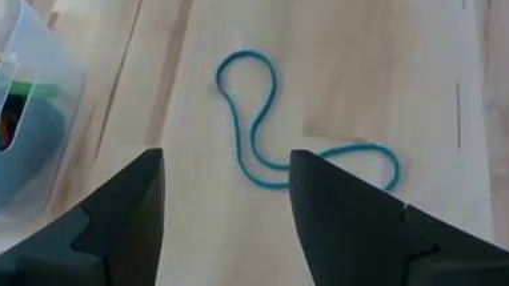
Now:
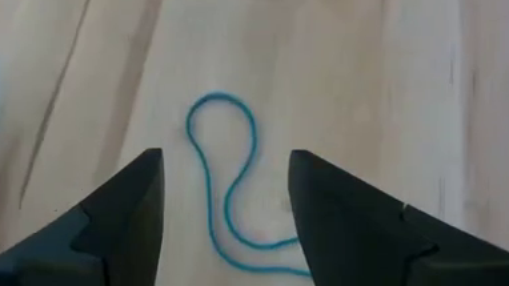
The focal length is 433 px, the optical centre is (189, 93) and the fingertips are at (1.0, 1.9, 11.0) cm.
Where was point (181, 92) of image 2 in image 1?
[212, 57]
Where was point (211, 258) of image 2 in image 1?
[238, 180]
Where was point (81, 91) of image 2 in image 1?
[136, 71]
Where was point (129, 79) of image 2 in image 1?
[172, 55]
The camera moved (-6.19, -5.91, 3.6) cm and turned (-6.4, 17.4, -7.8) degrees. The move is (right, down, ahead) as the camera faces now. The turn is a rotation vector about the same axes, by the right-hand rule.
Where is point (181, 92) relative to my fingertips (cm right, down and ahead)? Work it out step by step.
Match in image 1: (212, 57)
Lens distortion: small
Without the rotation = (212, 57) rotated by (6.4, -17.4, 7.8) degrees = (86, 0)
Disparity in x = 86 - 181 = -95 px
Pixels from centre = 86 - 189 = -103 px
Depth = (focal length · move right - pixels from centre · move ahead) / disparity = (433 · (-6.19) - (-103) · 3.6) / (-95) = (-2680.27 - (-370.8)) / (-95) = -2309.47 / (-95) = 24.3 cm
Right of the camera = (x - centre x) · depth / focal length = (181 - 189) · 24.3 / 433 = -0.4 cm
Down from the camera = (y - centre y) · depth / focal length = (92 - 93) · 24.3 / 433 = -0.1 cm
Offset = (right, down, depth) - fingertips = (-0.4, -0.1, 24.3) - (1.0, 1.9, 11.0) = (-1.4, -2.0, 13.3) cm
Would closing now pinch that exact spot? no
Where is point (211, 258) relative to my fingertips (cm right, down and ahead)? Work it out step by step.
Match in image 1: (238, 180)
Lens distortion: small
Without the rotation = (238, 180) rotated by (6.4, -17.4, 7.8) degrees = (97, 128)
Disparity in y = 128 - 258 = -130 px
Pixels from centre = 128 - 93 = 35 px
Depth = (focal length · move down - pixels from centre · move ahead) / disparity = (433 · (-5.91) - 35 · 3.6) / (-130) = (-2559.03 - 126) / (-130) = -2685.03 / (-130) = 20.7 cm
Right of the camera = (x - centre x) · depth / focal length = (211 - 189) · 20.7 / 433 = 1.1 cm
Down from the camera = (y - centre y) · depth / focal length = (258 - 93) · 20.7 / 433 = 7.9 cm
Offset = (right, down, depth) - fingertips = (1.1, 7.9, 20.7) - (1.0, 1.9, 11.0) = (0.1, 6.0, 9.7) cm
Would closing now pinch that exact spot? no
